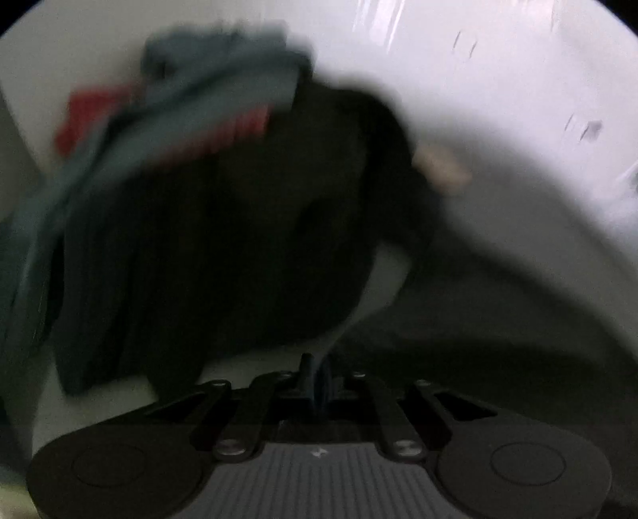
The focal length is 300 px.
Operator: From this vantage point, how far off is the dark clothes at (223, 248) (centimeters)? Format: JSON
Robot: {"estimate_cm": 23.8}
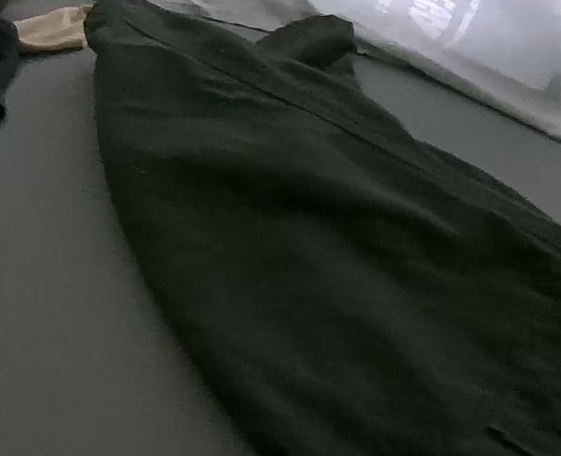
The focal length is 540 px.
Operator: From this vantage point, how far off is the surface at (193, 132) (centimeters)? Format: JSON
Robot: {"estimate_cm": 20.9}
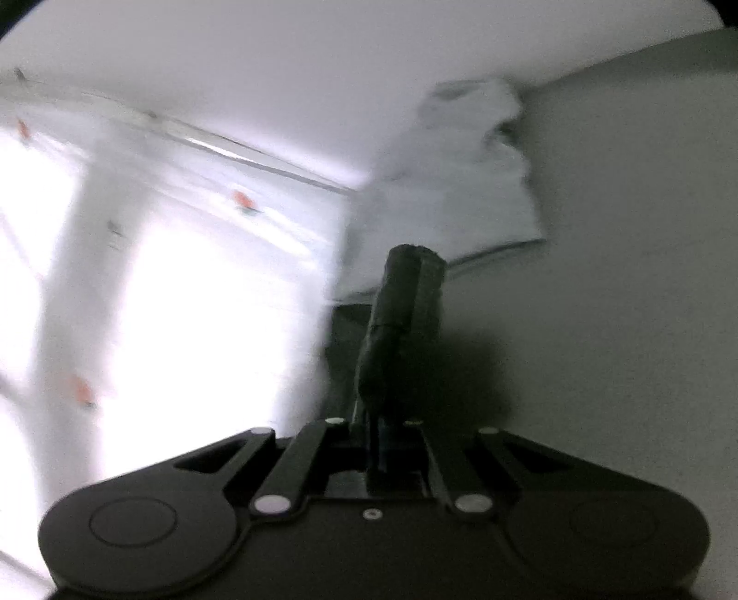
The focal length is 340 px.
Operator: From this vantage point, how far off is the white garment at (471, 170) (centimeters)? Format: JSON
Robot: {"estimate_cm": 28.6}
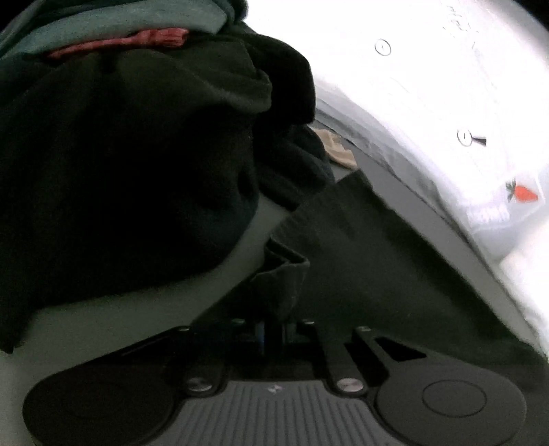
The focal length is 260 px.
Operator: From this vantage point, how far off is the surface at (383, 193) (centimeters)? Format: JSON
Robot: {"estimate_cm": 34.6}
